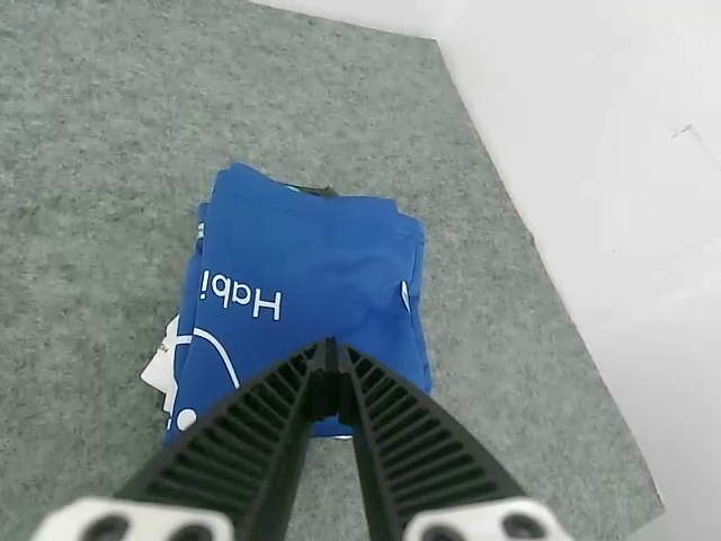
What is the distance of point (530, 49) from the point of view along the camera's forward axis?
1.827 feet

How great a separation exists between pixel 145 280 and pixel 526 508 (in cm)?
32.5

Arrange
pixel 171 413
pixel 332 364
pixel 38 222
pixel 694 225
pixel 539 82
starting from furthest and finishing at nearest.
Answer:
pixel 539 82, pixel 694 225, pixel 38 222, pixel 171 413, pixel 332 364

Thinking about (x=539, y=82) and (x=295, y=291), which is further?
(x=539, y=82)

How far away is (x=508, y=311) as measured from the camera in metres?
0.501

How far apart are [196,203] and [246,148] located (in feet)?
0.254

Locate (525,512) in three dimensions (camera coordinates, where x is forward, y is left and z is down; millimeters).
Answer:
(75, -23, 36)

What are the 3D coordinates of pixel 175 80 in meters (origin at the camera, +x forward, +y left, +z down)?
(0.439, 0.169, -0.164)

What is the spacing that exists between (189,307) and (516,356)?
30.6cm

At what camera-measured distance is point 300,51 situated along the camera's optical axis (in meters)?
0.534

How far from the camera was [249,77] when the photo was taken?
0.483m

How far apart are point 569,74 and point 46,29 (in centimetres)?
47.6

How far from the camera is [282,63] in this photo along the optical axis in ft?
1.681

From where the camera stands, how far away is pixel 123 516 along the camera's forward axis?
0.071m

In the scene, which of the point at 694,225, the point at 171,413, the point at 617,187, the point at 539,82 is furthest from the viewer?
the point at 539,82

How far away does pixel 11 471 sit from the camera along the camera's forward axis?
26.7 cm

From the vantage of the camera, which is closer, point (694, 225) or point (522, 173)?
point (694, 225)

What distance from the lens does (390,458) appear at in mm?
92

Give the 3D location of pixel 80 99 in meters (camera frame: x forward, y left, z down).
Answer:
(0.388, 0.222, -0.131)

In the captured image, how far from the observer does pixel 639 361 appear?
1.616 feet

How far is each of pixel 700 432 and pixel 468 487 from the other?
18.66 inches

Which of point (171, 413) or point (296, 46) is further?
point (296, 46)

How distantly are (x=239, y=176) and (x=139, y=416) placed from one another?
0.538 feet
